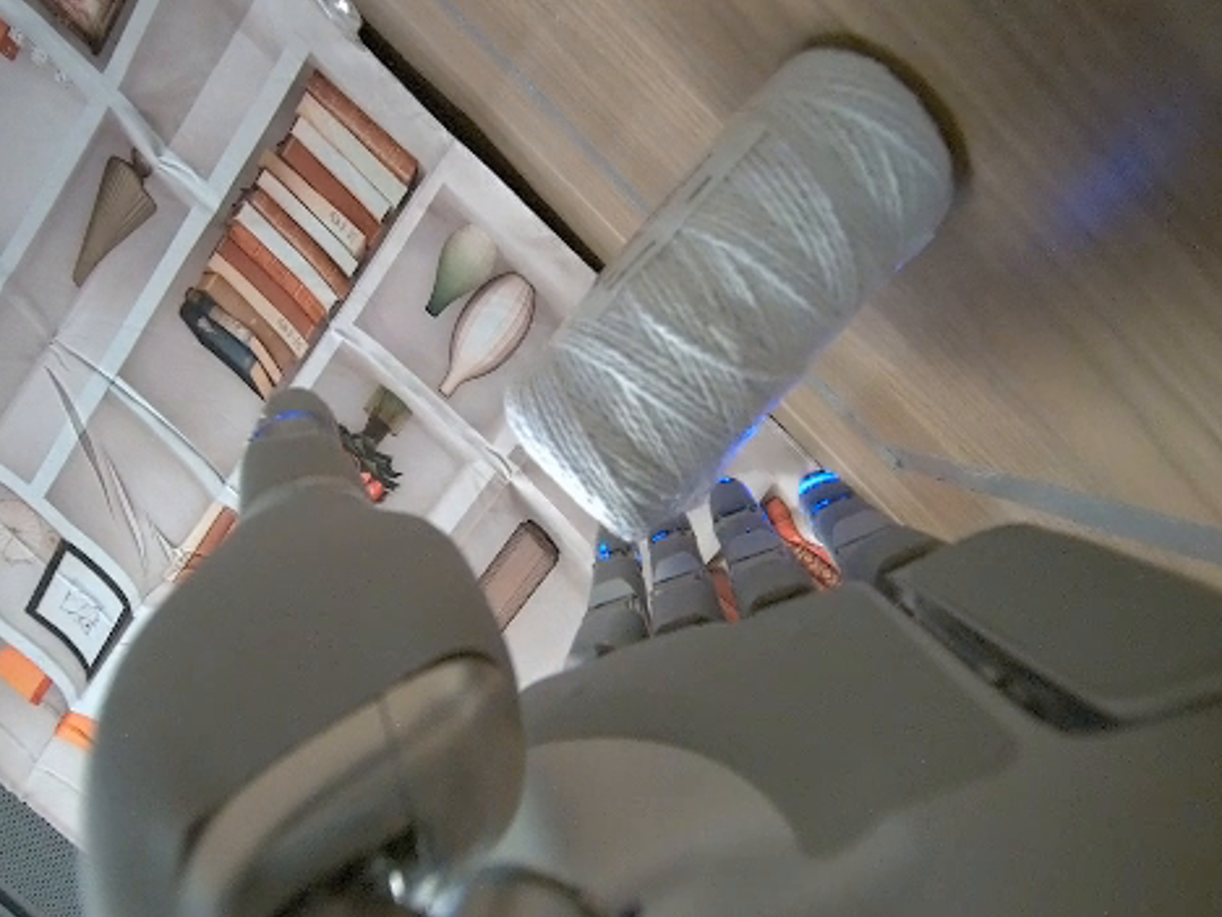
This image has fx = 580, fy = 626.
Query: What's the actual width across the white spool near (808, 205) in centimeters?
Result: 4.6 cm.
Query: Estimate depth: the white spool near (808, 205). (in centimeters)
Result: 11.8 cm.
